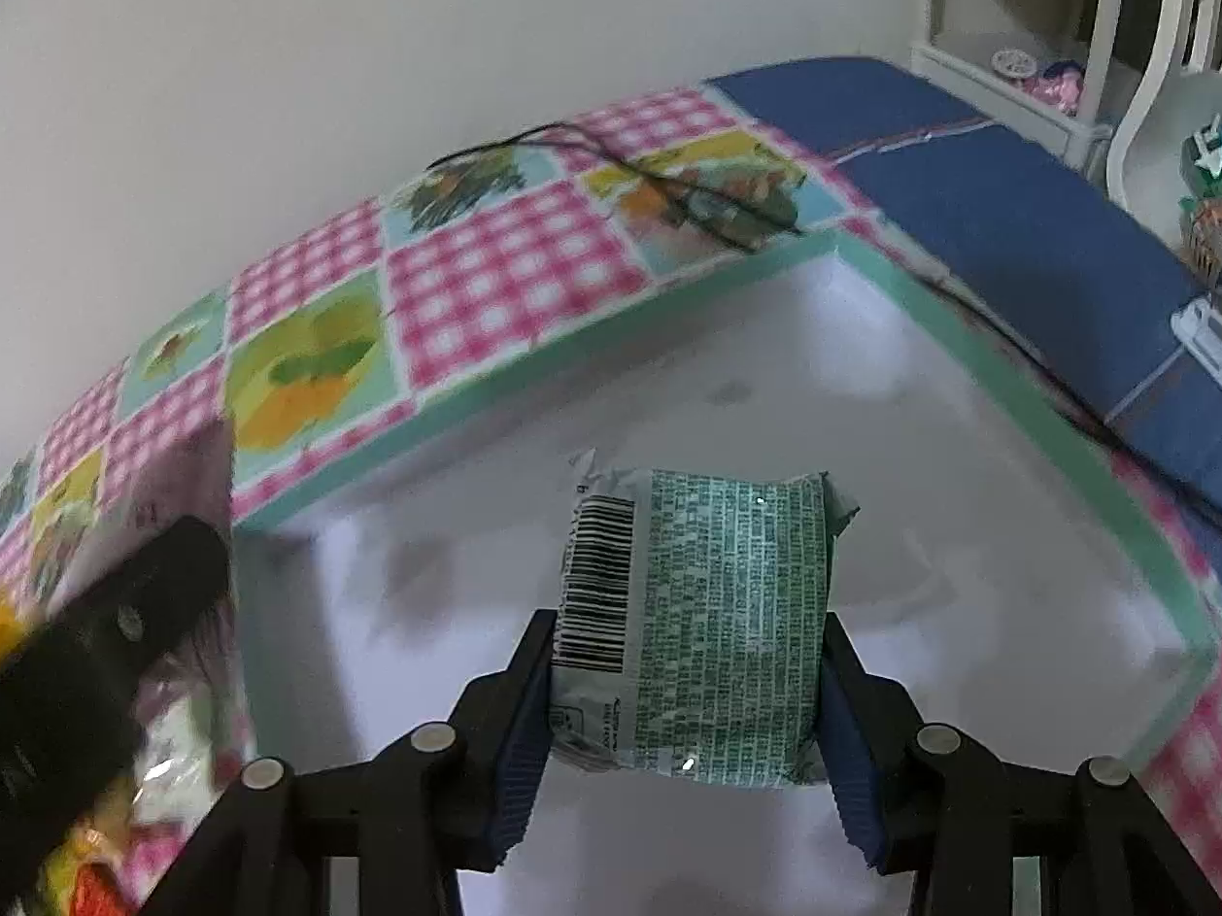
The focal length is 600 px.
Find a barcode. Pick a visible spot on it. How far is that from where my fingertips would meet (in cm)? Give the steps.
Where the fingertips would meet: at (682, 631), depth ≈ 12.9 cm
Barcode: at (594, 591), depth ≈ 10.2 cm
Forward = object depth − fingertip depth = 10.2 − 12.9 = -2.7 cm
Right of the fingertips ≈ -1.5 cm
Down from the fingertips ≈ -1.5 cm
Straight-line distance = √(forward² + right² + down²) = √((-2.7)² + (-1.5)² + (-1.5)²) = 3.4 cm
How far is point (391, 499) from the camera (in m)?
0.220
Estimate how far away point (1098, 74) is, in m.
0.296
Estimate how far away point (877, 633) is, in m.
0.175
